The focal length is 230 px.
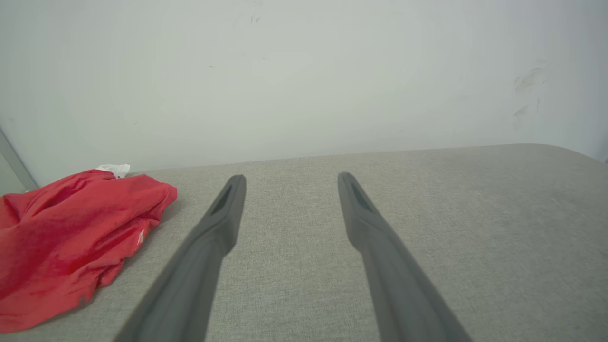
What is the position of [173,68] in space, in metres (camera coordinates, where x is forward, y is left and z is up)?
(0.511, 0.285, 0.213)

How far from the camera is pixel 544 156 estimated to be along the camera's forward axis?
0.439m

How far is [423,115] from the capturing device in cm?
62.6

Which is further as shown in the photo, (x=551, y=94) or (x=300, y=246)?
(x=551, y=94)

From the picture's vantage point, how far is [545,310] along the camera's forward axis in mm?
187

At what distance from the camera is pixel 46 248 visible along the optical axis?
0.217m

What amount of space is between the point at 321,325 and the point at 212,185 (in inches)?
10.52

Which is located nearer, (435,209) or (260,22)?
(435,209)

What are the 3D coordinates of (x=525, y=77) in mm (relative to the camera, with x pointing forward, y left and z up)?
(606, -620, 239)

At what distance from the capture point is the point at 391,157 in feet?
1.462

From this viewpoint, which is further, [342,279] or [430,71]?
[430,71]

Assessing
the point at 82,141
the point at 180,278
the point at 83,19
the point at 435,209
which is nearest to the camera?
the point at 180,278

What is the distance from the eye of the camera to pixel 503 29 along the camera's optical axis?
21.42 inches

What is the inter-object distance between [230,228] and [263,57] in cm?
51.4

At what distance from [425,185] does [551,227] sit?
15.2 centimetres

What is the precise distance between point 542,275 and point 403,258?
10.72 inches

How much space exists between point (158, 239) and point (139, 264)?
0.116 feet

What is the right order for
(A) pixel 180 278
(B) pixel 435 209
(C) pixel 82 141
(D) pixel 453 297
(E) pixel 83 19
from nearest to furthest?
1. (A) pixel 180 278
2. (D) pixel 453 297
3. (B) pixel 435 209
4. (E) pixel 83 19
5. (C) pixel 82 141

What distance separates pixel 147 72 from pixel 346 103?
468 millimetres

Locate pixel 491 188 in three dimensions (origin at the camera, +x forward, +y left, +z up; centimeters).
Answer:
(33.9, -28.6, -3.7)

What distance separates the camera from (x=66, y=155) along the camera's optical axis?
576 mm

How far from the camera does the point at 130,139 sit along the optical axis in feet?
1.888

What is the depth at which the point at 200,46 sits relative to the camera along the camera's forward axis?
1.631 feet
